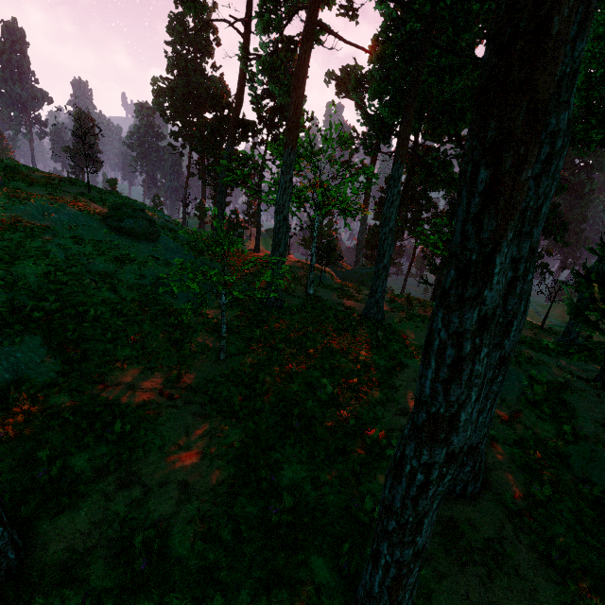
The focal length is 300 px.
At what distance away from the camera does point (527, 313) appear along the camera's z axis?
5863 mm

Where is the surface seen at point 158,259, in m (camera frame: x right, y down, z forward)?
(-8.43, -2.51, 17.69)

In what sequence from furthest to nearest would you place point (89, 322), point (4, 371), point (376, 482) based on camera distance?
point (89, 322) > point (4, 371) > point (376, 482)

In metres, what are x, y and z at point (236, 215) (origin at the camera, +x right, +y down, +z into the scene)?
(-8.63, -11.48, 39.72)

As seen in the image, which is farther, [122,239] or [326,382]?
[122,239]

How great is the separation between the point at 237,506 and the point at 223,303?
685 cm

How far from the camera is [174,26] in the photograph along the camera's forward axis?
52688 millimetres

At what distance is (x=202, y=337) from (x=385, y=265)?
11.1 metres

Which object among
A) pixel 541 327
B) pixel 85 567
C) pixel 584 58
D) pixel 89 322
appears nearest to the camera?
pixel 85 567

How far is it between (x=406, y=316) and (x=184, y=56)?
64085mm

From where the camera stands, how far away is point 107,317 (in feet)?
37.9

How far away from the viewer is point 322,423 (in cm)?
888

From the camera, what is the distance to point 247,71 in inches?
773

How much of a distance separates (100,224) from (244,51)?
45.3 ft

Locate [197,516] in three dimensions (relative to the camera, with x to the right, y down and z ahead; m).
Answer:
(-2.02, 4.10, 5.79)

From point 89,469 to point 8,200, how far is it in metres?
16.6

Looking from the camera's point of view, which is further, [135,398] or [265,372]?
[265,372]

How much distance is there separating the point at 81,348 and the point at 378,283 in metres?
14.8

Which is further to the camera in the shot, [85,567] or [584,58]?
[584,58]

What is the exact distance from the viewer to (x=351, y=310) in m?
20.2

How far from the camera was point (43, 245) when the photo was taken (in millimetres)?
13633

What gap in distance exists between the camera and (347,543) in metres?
5.34

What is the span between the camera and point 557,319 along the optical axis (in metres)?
64.5
